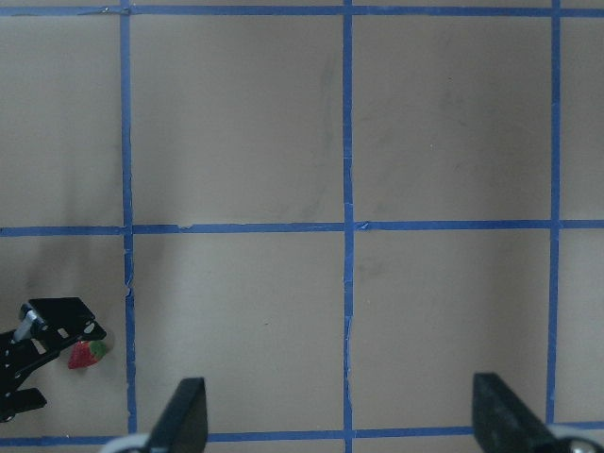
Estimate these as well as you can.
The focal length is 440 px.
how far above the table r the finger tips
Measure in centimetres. 33.2 cm
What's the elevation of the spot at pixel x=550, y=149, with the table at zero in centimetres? 0.0 cm
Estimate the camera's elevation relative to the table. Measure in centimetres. 48.9 cm
